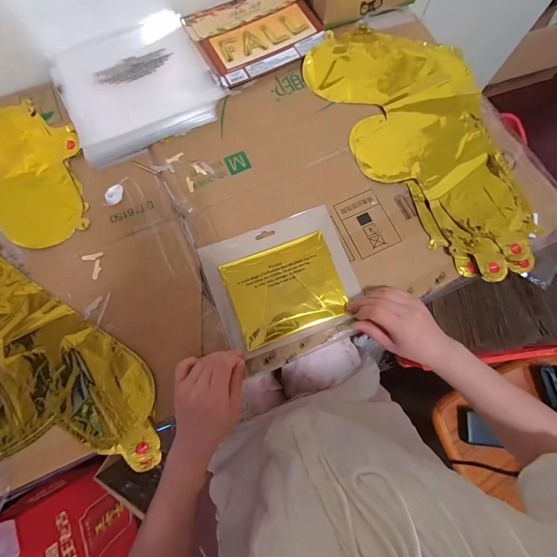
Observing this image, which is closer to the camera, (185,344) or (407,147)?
(185,344)

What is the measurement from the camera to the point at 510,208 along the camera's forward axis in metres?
0.426

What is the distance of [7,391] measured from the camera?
36.9cm

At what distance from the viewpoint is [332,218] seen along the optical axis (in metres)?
0.424

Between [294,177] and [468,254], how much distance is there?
10.69 inches

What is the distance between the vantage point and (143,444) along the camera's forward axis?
1.155 ft

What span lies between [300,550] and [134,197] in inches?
18.06

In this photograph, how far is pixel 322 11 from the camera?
1.604 ft

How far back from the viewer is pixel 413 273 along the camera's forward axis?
40.9 cm

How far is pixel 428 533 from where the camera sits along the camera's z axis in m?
0.221

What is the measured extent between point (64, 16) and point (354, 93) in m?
0.476

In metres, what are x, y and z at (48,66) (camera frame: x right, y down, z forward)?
(-0.384, -0.354, 0.489)

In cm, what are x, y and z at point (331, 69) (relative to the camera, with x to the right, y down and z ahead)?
(8.8, -34.6, 48.4)

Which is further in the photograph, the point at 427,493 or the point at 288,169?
the point at 288,169

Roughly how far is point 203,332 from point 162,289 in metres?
0.081

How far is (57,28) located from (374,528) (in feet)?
2.529

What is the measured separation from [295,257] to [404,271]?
0.507ft

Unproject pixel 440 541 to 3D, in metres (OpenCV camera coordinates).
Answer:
(0.119, 0.193, 0.214)

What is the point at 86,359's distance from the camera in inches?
14.74

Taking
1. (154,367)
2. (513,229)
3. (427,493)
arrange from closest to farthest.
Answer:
(427,493)
(154,367)
(513,229)

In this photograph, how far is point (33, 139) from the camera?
0.464m

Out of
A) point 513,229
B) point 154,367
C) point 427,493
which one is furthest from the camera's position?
point 513,229
